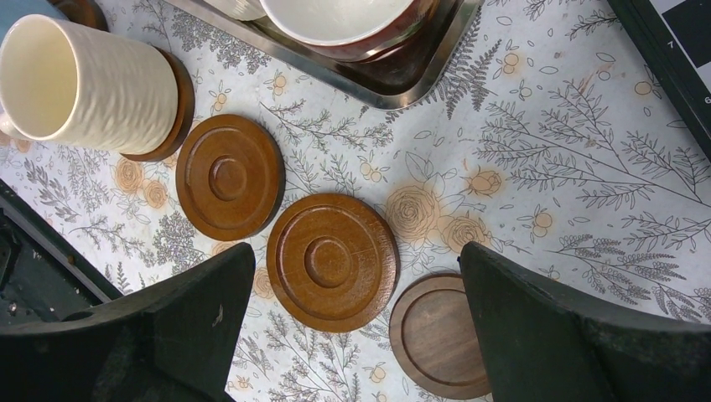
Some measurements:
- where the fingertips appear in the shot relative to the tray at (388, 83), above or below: below
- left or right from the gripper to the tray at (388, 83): right
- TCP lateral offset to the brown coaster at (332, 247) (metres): left by 0.020
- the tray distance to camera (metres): 0.268
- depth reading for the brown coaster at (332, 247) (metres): 0.285
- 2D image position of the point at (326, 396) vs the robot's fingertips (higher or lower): lower
